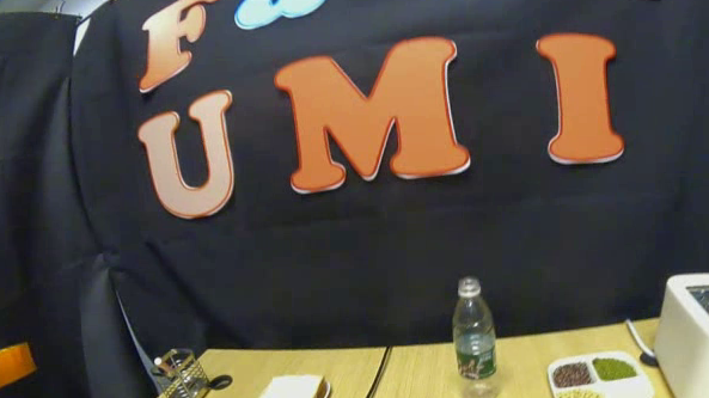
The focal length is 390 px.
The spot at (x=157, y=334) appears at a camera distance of 874 millimeters.
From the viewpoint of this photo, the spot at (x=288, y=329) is 824 millimeters away.
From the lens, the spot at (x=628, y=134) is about 603 millimeters away.
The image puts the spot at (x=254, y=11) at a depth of 762 millimeters.
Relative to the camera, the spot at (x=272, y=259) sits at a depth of 809 millimeters.
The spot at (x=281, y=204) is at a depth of 790 millimeters.
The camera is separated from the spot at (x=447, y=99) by 689 millimeters.
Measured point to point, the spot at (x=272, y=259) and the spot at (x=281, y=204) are 135 millimeters apart.
